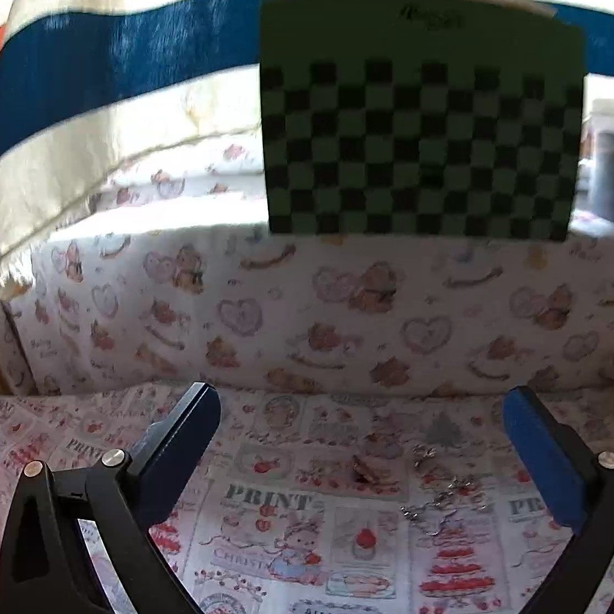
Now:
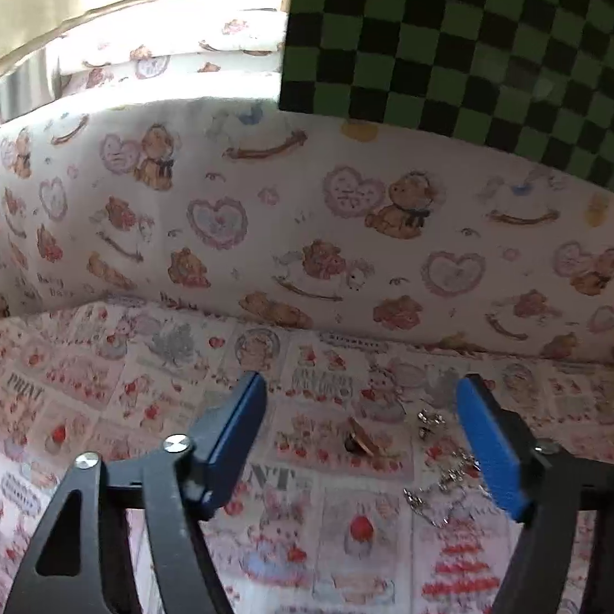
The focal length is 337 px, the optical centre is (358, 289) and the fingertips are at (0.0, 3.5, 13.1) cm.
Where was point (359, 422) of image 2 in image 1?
[362, 458]
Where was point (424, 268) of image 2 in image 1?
[401, 333]
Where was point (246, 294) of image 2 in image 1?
[268, 370]
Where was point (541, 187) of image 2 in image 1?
[481, 251]
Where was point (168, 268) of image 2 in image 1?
[206, 353]
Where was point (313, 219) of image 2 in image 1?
[310, 307]
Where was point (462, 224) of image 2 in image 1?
[424, 294]
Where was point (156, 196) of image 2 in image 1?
[191, 299]
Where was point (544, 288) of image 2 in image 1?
[510, 332]
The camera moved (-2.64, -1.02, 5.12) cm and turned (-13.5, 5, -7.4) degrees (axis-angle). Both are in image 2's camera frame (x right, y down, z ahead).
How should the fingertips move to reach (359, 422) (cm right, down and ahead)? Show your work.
Match in image 1: (362, 458)
Lens distortion: too large to triangulate
Depth by eye ≈ 16.8 cm
Right of the camera ≈ 0.1 cm
Down from the camera ≈ 7.0 cm
Offset = (right, down, depth) − fingertips = (0.1, 7.0, 16.8) − (0.0, 3.5, 13.1) = (0.1, 3.5, 3.7) cm
Between the fingers? no
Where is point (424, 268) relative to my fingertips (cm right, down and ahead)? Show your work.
Match in image 1: (401, 333)
Lens distortion: small
Without the rotation = (401, 333) rotated by (13.5, -5, 7.4) degrees = (370, 257)
Shift in x = 370 − 424 = -54 px
Pixels from centre = 370 − 358 = 12 px
Depth = (focal length × move right − pixels from centre × move ahead) ÷ shift = (337 × (-2.64) − 12 × 5.12) ÷ (-54) = (-889.68 − 61.44) ÷ (-54) = -951.12 ÷ (-54) = 17.6 cm
Right of the camera = (x − centre x) × depth ÷ focal length = (424 − 358) × 17.6 ÷ 337 = 3.4 cm
Down from the camera = (y − centre y) × depth ÷ focal length = (268 − 289) × 17.6 ÷ 337 = -1.1 cm
Offset = (right, down, depth) − fingertips = (3.4, -1.1, 17.6) − (0.0, 3.5, 13.1) = (3.4, -4.6, 4.5) cm
Between the fingers? no
